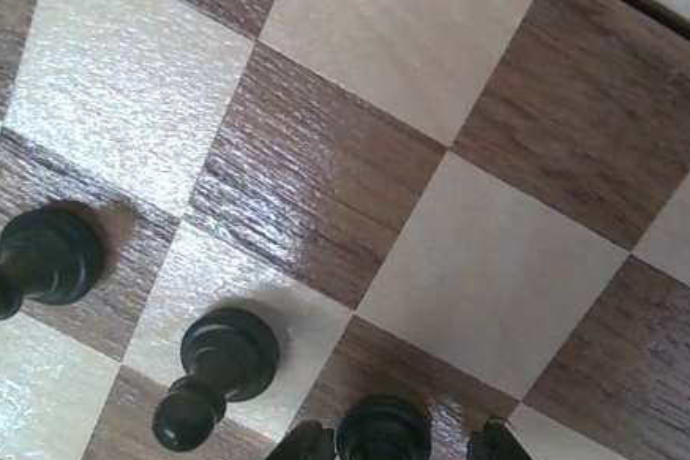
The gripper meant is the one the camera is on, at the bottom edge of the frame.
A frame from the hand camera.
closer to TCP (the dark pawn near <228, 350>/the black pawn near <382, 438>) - The black pawn.
